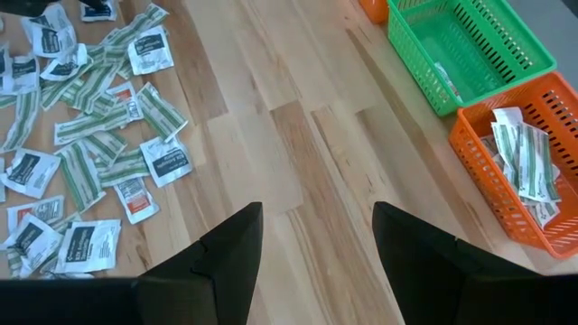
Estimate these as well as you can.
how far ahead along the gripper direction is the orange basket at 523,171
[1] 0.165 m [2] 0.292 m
1
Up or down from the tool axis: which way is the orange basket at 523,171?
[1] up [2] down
2
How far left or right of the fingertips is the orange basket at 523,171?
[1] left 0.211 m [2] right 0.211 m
2
